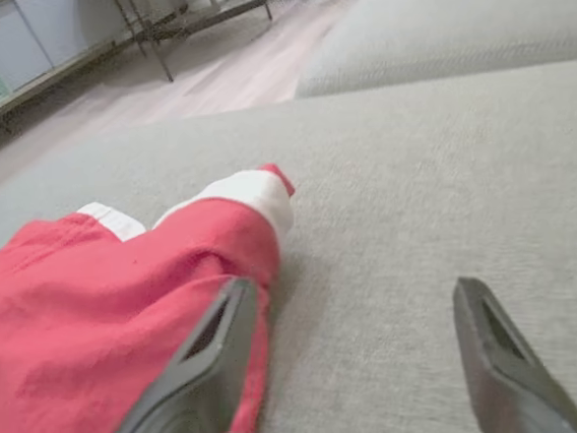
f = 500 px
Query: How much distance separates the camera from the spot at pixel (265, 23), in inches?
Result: Roughly 101.5 in
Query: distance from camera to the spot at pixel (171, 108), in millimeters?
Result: Roughly 1917 mm
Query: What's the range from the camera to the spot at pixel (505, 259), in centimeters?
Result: Roughly 19.6 cm
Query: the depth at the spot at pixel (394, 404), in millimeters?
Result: Roughly 166 mm
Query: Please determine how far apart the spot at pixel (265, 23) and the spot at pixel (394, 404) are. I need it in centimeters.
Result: Roughly 261.9 cm
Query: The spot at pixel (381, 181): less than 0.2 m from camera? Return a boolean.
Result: False
